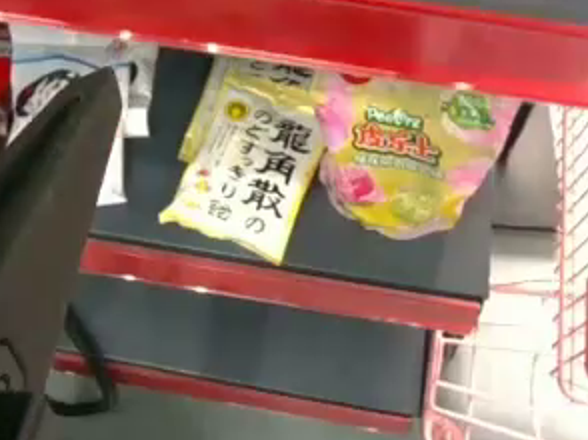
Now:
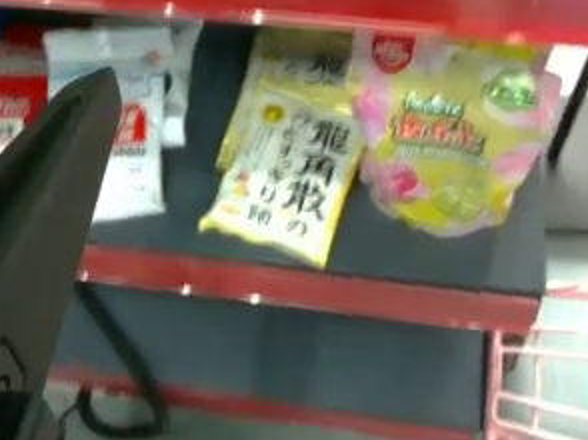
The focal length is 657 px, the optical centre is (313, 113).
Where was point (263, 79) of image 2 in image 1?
[228, 74]
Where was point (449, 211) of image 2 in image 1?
[402, 215]
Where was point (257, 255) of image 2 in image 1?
[215, 248]
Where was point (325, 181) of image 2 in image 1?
[284, 179]
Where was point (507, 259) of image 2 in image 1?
[454, 263]
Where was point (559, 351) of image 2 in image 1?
[496, 342]
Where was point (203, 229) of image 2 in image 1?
[163, 221]
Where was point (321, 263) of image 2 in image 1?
[277, 258]
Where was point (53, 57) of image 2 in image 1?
[16, 39]
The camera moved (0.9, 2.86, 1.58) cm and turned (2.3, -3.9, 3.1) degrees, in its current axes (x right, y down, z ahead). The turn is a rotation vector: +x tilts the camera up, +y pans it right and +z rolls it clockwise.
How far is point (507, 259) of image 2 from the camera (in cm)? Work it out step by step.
Same point in image 1: (454, 263)
Lens distortion: small
Without the rotation = (454, 263) rotated by (-2.3, 3.9, -3.1) degrees = (512, 285)
Shift in y = 285 - 259 = 26 px
Pixels from centre = 285 - 113 = 172 px
Depth = (focal length × move down - pixels from centre × move ahead) / shift = (657 × 2.86 - 172 × 1.58) / 26 = (1879.02 - 271.76) / 26 = 1607.26 / 26 = 61.8 cm
